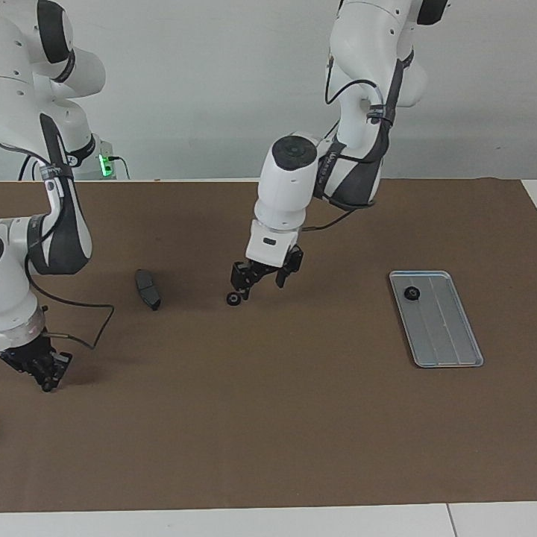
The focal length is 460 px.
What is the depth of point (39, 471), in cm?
80.7
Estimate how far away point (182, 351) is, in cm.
95.0
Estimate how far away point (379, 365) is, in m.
0.941
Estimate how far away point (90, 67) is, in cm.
109.5
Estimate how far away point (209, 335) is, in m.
0.973
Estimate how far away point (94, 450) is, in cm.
83.2
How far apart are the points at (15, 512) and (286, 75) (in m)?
1.564
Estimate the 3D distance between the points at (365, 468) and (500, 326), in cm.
45.9
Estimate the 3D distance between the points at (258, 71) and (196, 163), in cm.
49.4
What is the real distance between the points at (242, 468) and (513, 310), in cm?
70.2
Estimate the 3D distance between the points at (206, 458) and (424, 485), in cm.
38.5
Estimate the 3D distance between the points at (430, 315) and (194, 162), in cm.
128.6
